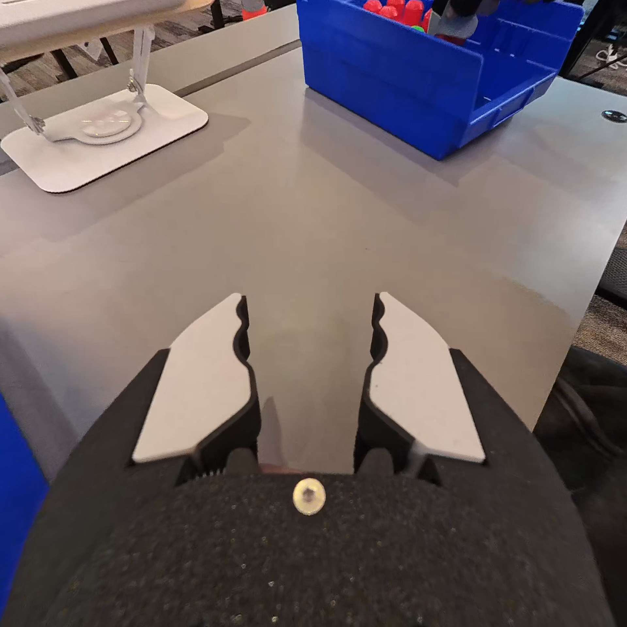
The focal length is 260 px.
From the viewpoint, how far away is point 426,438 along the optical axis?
0.063 m

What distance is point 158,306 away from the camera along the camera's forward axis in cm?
23.0

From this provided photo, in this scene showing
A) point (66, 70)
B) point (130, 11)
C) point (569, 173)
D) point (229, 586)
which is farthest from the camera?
point (66, 70)

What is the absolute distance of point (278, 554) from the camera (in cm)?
4.2

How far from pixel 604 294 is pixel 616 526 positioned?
0.713 feet

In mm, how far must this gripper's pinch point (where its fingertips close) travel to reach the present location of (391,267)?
137

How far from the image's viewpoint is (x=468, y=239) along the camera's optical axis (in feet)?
0.883

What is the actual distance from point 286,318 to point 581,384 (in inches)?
12.87

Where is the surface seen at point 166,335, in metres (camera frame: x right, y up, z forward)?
(-0.121, -0.018, 0.217)

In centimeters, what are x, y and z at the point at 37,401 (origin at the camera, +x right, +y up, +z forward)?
(-20.1, -6.4, 19.1)

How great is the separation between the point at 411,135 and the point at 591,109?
0.998ft

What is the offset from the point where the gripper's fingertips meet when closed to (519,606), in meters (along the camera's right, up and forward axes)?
(0.030, -0.051, -0.106)

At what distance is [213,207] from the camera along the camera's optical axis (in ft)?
0.950

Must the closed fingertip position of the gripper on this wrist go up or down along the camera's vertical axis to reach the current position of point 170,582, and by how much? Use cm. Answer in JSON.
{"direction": "down", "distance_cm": 5.0}

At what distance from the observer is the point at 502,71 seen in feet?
1.229

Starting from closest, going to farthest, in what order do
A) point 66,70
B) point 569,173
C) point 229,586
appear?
1. point 229,586
2. point 569,173
3. point 66,70

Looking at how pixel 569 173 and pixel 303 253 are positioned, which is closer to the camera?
pixel 303 253

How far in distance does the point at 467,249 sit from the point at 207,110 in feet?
1.338

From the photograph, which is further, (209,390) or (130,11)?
(130,11)

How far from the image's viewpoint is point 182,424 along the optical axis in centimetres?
6.5

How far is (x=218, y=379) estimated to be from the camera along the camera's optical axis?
0.078m

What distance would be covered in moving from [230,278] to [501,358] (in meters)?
0.240

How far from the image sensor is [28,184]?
306 mm

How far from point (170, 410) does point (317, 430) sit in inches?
5.30

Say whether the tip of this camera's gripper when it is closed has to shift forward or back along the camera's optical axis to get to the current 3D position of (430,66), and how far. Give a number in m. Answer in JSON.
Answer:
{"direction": "forward", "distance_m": 0.128}

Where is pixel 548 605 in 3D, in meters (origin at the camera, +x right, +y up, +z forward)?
(0.033, -0.042, 0.038)

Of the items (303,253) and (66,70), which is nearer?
(303,253)
